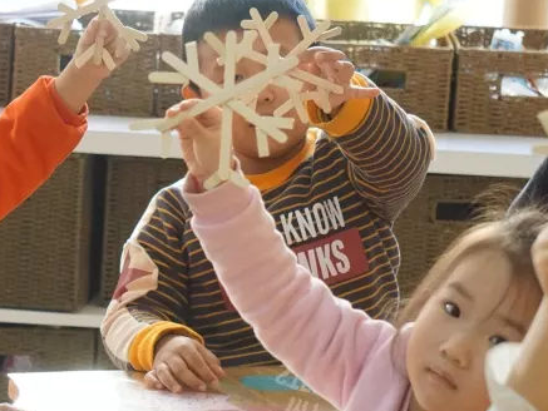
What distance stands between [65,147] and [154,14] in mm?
1229

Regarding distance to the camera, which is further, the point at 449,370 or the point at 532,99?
the point at 532,99

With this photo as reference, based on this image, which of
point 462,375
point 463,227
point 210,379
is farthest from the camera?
point 463,227

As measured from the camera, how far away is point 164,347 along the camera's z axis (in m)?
2.06

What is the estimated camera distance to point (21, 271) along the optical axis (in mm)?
3101

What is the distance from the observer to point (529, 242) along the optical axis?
4.44 feet

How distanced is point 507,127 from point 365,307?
3.53ft

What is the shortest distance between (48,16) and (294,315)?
1.84 meters

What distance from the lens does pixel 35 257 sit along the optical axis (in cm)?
310

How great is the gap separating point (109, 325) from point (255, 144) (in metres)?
0.32

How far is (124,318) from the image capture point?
2.13m

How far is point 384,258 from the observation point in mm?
2244

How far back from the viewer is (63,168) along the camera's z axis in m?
3.04

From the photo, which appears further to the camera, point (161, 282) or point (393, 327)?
point (161, 282)

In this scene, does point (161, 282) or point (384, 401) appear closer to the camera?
point (384, 401)

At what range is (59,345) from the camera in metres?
3.14

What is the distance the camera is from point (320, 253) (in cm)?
217

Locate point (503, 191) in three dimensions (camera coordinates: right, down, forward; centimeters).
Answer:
(43, -3, 302)

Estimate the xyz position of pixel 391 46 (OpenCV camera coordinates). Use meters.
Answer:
(0.23, -0.31, 3.12)

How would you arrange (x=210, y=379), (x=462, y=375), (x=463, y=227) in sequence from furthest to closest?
(x=463, y=227), (x=210, y=379), (x=462, y=375)

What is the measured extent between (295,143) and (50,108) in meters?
0.38

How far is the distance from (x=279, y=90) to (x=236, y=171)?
476 mm

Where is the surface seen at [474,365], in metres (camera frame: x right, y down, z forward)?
(0.17, 0.13, 1.32)
